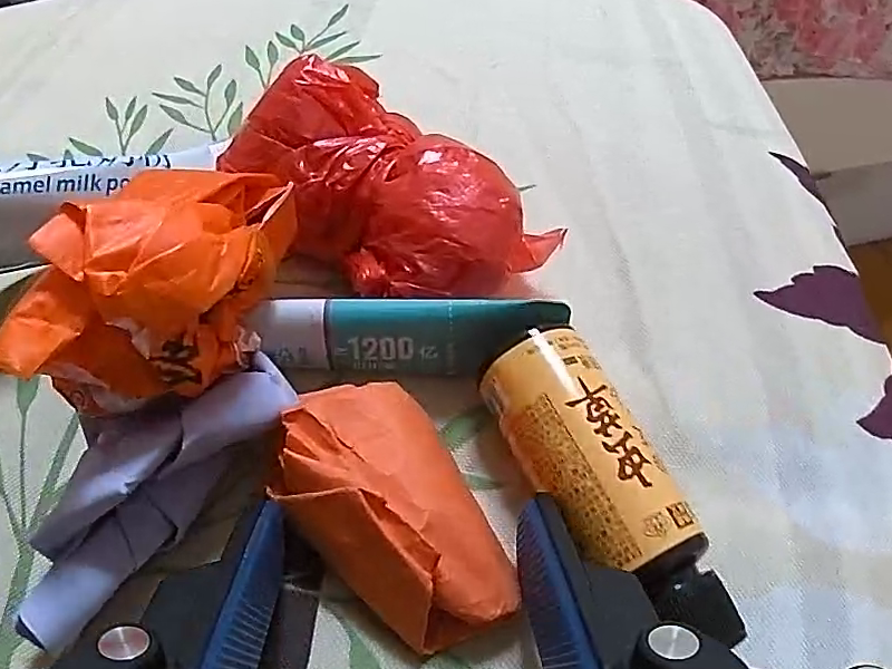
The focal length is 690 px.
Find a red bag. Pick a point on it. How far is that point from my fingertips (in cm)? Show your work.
Where the fingertips would meet: at (408, 532), depth ≈ 12.9 cm
Red bag: at (414, 214), depth ≈ 14.4 cm
Forward = object depth − fingertip depth = 14.4 − 12.9 = 1.5 cm
Right of the fingertips ≈ 0.1 cm
Down from the fingertips ≈ -6.4 cm
Distance = √(forward² + right² + down²) = √(1.5² + 0.1² + (-6.4)²) = 6.6 cm
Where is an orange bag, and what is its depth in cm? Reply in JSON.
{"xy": [148, 284], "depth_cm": 10.1}
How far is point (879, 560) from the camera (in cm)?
12.1
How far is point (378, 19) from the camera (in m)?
0.269
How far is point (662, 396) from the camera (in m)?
0.148
